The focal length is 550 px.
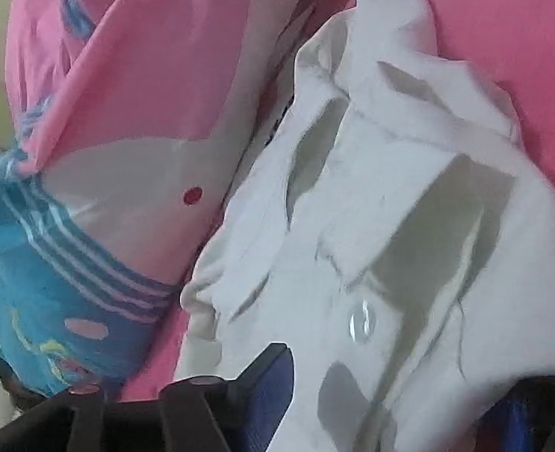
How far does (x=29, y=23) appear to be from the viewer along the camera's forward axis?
690 mm

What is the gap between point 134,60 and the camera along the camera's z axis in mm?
419

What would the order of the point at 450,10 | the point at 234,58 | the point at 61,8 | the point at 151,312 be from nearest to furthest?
the point at 450,10 < the point at 234,58 < the point at 61,8 < the point at 151,312

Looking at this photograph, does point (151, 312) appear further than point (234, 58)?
Yes

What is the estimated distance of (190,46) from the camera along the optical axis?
0.414 m

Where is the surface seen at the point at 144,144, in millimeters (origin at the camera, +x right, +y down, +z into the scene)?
(-115, -68, 467)

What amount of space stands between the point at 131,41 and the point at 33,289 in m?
0.336

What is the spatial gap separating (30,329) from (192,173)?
1.665ft

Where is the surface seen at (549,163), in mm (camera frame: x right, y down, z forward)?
(74, -17, 140)

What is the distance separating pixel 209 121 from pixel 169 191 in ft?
0.261

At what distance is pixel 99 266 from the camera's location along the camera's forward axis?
1.825ft

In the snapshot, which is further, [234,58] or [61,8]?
[61,8]

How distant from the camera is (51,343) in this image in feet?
2.628

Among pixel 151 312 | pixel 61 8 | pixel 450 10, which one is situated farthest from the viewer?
pixel 151 312

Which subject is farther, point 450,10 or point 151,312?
point 151,312

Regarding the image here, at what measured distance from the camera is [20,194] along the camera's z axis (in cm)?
53.5

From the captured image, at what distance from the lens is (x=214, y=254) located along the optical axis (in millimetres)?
430

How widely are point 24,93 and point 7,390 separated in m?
0.889

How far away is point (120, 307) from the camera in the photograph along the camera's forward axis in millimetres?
608

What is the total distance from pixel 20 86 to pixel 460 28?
0.666 metres

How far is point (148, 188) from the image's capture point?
0.495 m

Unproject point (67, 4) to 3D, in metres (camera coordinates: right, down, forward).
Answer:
(-0.236, -0.232, 0.542)

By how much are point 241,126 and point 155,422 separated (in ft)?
1.346
